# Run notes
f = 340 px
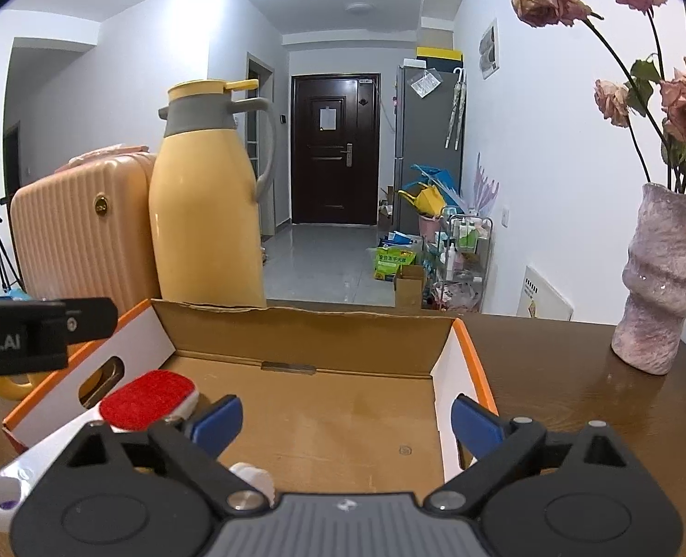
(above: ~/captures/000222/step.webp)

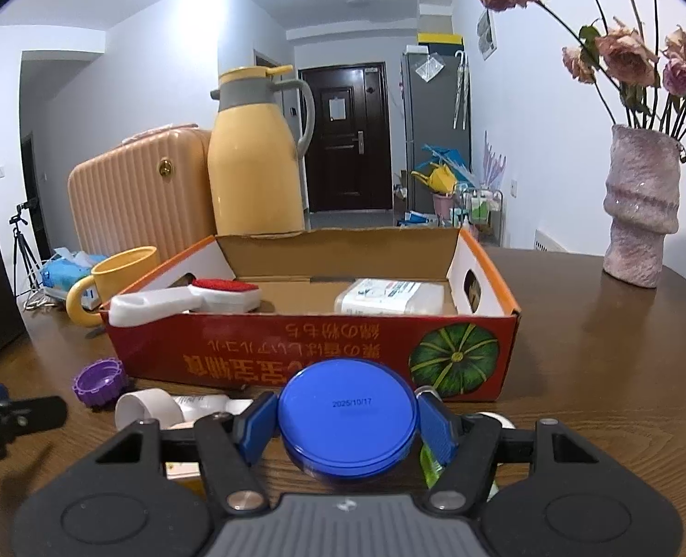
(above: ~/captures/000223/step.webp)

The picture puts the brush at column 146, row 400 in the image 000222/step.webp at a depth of 0.21 m.
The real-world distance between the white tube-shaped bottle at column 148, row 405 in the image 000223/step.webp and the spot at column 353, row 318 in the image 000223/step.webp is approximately 0.14 m.
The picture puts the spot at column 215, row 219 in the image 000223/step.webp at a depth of 0.50 m.
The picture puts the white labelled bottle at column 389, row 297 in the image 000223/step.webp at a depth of 0.28 m.
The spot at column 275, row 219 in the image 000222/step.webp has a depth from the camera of 4.23 m.
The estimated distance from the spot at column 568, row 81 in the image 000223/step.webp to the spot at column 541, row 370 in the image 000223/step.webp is 1.20 m.
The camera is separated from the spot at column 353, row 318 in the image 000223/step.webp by 0.21 m.
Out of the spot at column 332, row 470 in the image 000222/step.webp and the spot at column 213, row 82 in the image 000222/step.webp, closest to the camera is the spot at column 332, row 470 in the image 000222/step.webp.
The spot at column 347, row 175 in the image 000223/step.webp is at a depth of 4.59 m.
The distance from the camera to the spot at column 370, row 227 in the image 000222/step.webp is 4.54 m.
